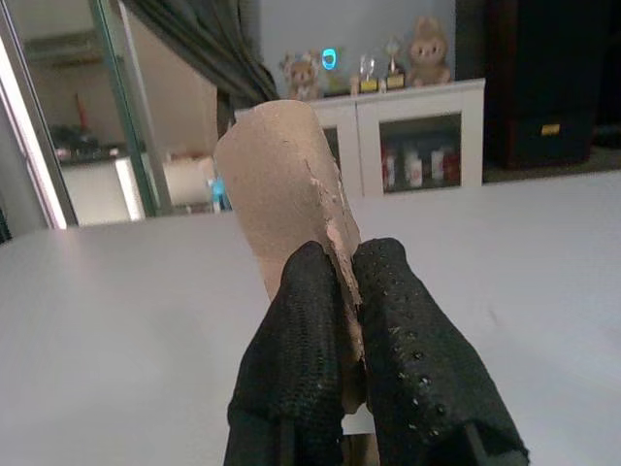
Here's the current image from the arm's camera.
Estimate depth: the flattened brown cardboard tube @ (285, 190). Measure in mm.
approx. 119 millimeters
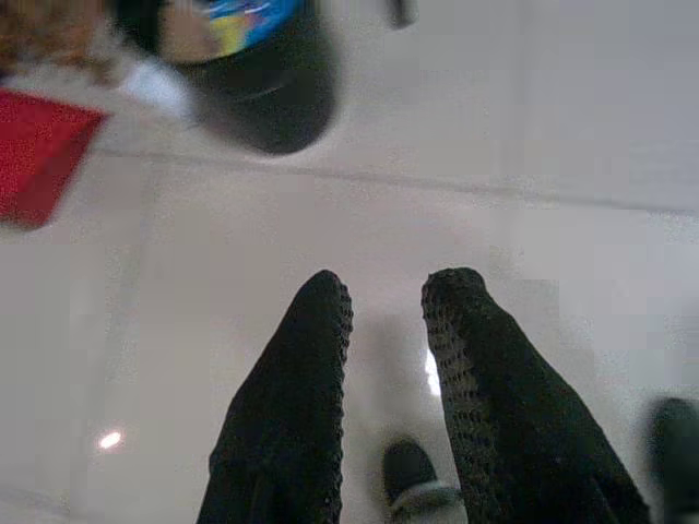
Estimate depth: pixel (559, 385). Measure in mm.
approx. 63 millimeters
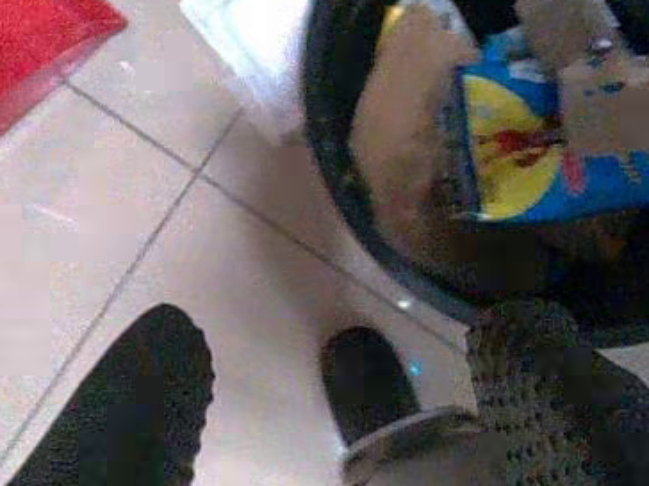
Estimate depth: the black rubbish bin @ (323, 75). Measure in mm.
approx. 380 millimeters
